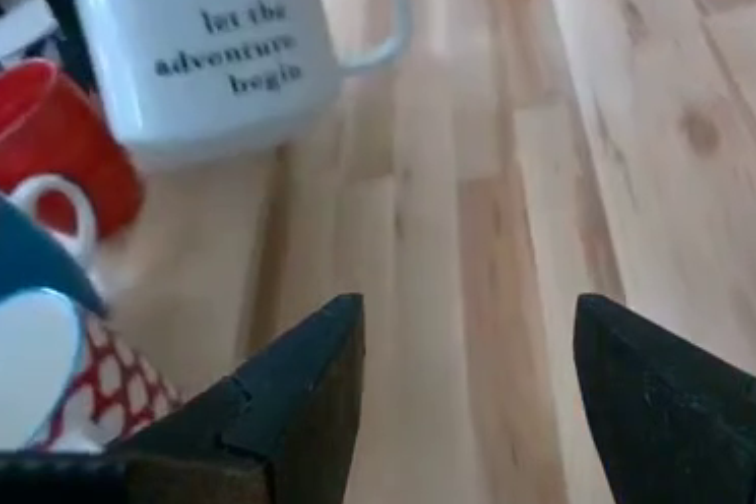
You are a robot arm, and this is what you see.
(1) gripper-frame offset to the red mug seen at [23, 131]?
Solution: left: 0.242 meters / down: 0.031 meters / forward: 0.276 meters
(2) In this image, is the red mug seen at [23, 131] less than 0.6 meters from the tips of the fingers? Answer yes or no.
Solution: yes
